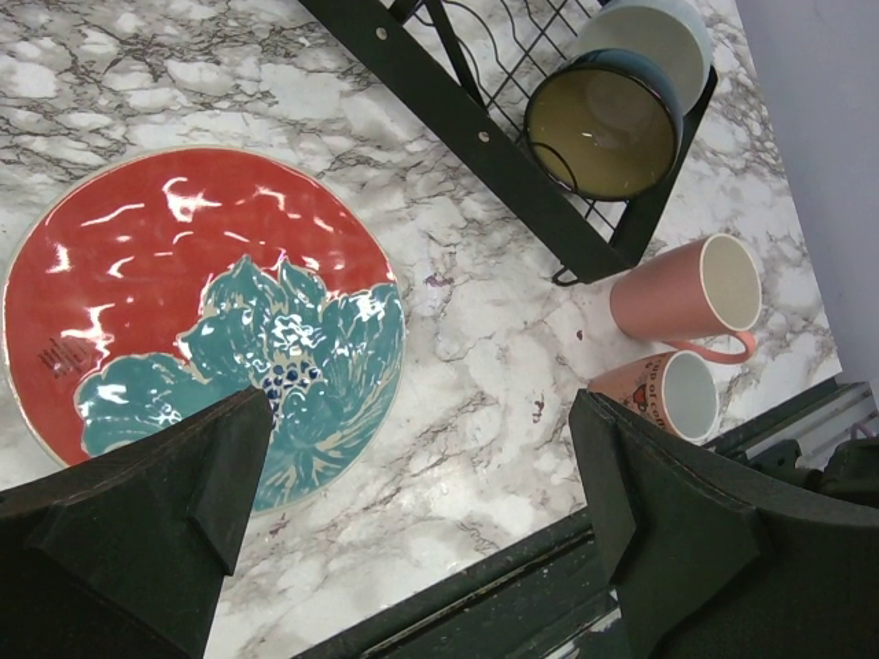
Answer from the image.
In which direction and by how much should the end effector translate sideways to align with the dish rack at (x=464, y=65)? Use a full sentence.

Taken left-right from the claw, the dish rack at (x=464, y=65) is located 0.021 m to the right.

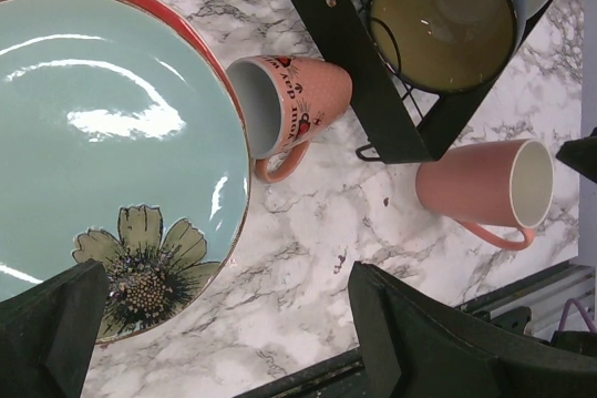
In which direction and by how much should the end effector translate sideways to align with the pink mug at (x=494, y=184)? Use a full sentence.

Taken left-right from the claw, the pink mug at (x=494, y=184) is located 0.227 m to the right.

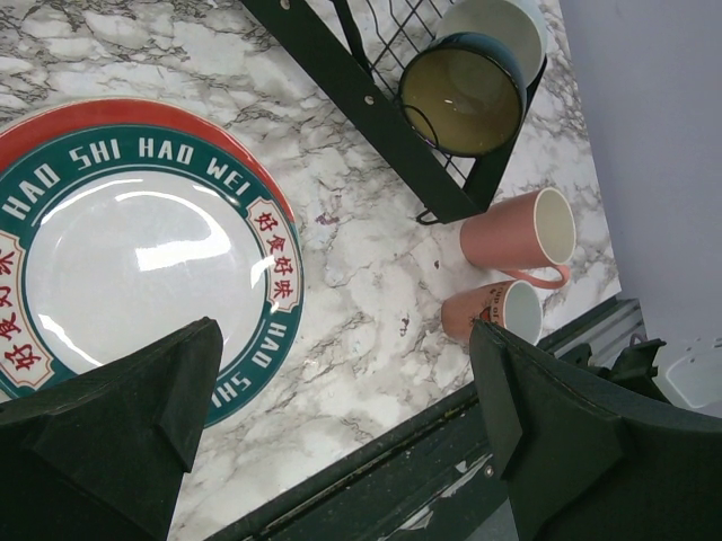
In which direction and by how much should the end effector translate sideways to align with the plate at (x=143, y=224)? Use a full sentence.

Taken left-right from the claw, the plate at (x=143, y=224) is located 0.140 m to the left.

